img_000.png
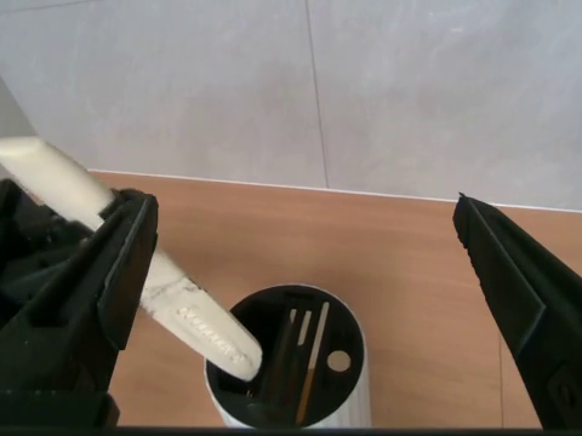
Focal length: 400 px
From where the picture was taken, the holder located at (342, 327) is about 36.3 cm away.
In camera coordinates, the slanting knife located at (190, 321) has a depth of 29.1 cm.
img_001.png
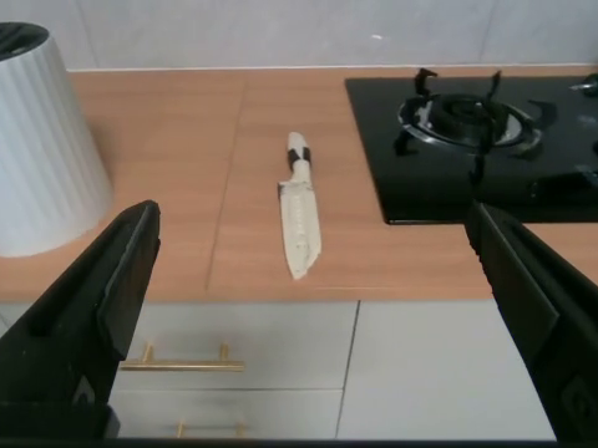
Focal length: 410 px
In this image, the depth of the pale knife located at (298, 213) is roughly 45.9 cm.
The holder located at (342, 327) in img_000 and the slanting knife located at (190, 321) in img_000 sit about 14.4 cm from each other.
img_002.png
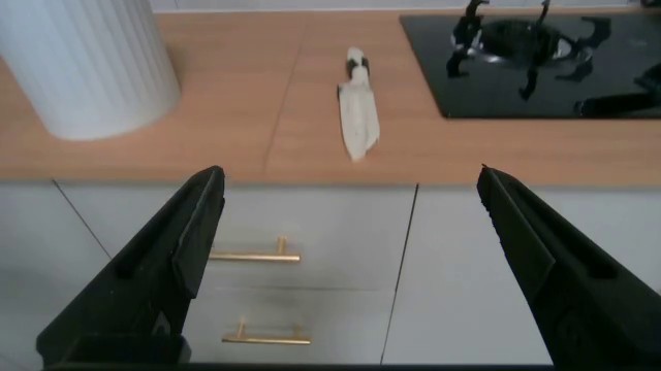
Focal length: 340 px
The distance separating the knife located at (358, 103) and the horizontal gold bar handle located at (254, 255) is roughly 22.3 cm.
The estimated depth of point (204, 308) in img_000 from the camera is 29.4 cm.
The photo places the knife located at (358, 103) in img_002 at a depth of 39.1 cm.
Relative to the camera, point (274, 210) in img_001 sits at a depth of 48.2 cm.
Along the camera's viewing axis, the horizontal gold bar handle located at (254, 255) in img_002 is 40.8 cm out.
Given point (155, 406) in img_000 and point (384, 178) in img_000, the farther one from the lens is point (384, 178) in img_000.
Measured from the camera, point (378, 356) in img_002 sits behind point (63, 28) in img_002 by 43.0 cm.
